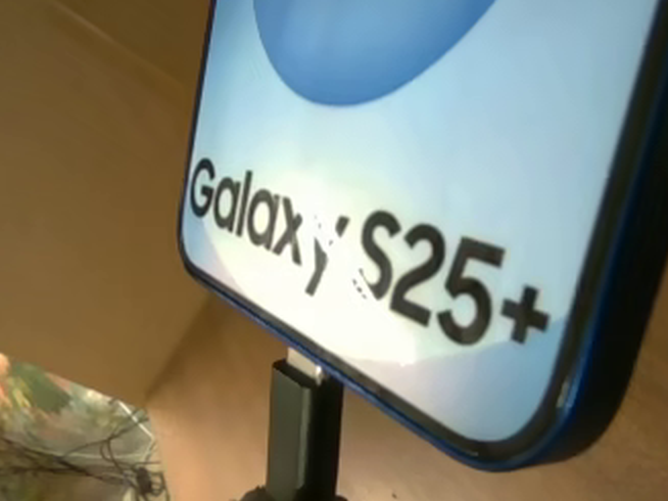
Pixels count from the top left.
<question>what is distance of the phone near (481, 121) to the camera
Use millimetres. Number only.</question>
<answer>57</answer>
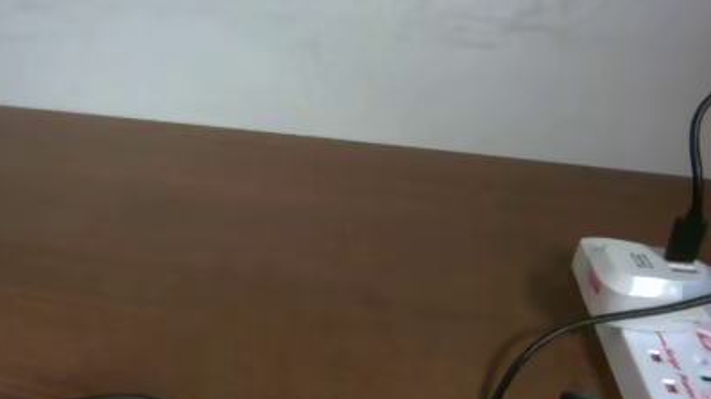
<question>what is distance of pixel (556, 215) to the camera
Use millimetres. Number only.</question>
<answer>533</answer>
